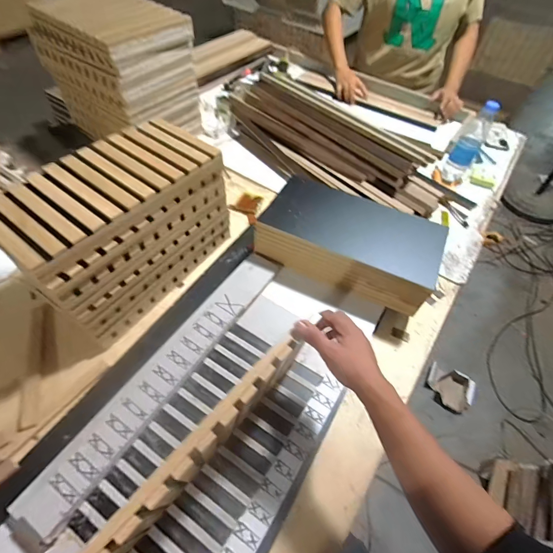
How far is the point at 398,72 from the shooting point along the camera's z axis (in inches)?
47.18

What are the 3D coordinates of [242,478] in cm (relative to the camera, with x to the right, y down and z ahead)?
(-4.9, 29.1, 47.9)

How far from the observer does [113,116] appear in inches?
33.52

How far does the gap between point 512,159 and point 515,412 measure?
1.033 metres

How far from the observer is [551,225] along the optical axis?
6.736 feet

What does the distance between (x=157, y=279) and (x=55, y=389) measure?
0.814 ft

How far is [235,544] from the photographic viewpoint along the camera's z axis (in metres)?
0.442

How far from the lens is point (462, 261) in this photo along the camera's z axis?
79.0 cm

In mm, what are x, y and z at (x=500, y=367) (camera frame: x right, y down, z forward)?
(1007, 410, 1494)

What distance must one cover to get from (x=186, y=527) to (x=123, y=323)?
35.3 cm

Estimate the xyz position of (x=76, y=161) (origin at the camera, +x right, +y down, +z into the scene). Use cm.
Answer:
(-34.2, -19.6, 56.7)

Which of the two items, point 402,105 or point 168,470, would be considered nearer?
point 168,470

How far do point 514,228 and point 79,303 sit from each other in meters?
2.253

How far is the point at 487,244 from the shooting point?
6.366ft

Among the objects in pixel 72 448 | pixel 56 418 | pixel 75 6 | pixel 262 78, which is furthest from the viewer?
pixel 262 78

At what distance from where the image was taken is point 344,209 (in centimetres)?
68.1

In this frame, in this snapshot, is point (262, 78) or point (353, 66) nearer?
point (262, 78)

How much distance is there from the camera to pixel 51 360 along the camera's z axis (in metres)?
0.590

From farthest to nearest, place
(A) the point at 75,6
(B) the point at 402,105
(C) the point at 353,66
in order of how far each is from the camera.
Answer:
(C) the point at 353,66 → (B) the point at 402,105 → (A) the point at 75,6

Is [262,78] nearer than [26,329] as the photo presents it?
No

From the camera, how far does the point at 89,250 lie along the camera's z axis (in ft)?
1.616

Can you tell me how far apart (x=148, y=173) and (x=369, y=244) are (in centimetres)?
43.3

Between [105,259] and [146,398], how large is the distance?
22.5 cm
